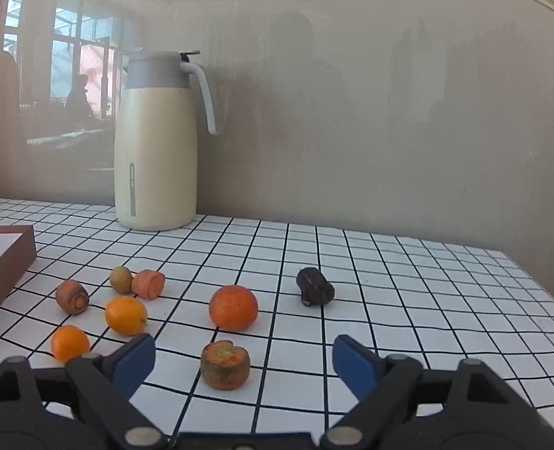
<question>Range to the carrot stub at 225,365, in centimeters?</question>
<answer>21.2</answer>
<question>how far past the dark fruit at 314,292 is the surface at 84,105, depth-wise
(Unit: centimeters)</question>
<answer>25.1</answer>
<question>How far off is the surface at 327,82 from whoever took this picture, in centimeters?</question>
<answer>53.4</answer>
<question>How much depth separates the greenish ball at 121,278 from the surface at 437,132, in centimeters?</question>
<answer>22.8</answer>
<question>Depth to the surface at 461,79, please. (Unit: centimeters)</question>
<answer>50.7</answer>
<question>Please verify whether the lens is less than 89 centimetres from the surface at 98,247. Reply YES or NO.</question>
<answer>YES</answer>
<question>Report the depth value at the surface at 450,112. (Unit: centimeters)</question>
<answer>52.6</answer>
